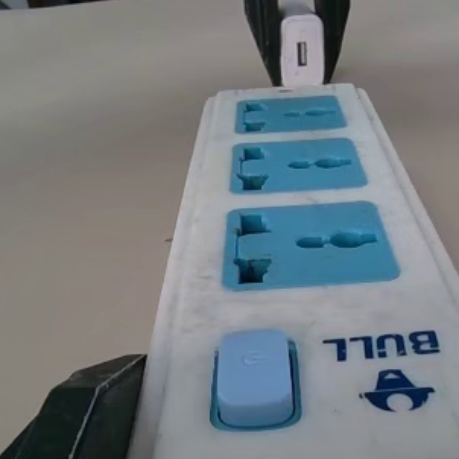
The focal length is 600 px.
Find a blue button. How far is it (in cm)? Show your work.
Position in the image: (256, 394)
Opposite edges: (216, 379), (292, 379)
Size in pixels = 292 - 216 = 76 px
Real size ≈ 1.0 cm
Distance from the camera = focal length * real size / size in pixels = 600 * 1.0 / 76 = 7.9 cm
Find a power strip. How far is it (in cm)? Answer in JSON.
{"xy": [333, 424], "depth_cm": 7.9}
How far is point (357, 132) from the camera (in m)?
0.170
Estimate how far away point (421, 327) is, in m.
0.094
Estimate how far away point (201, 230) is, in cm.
12.6
